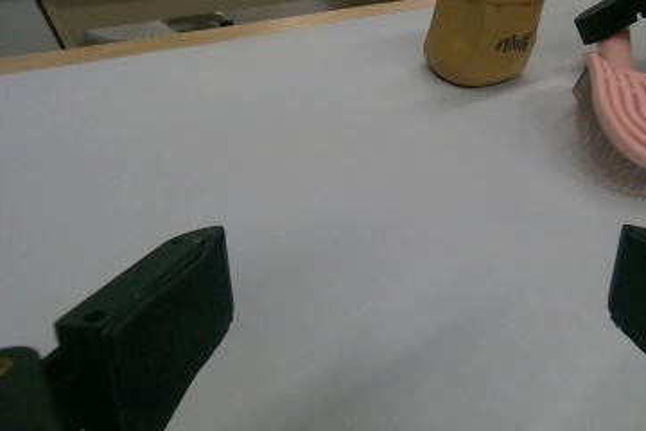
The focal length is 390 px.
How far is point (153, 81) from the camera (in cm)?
28.1
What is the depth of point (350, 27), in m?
0.38
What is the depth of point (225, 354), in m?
0.14
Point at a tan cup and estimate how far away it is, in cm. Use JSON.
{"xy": [483, 31], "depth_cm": 26.7}
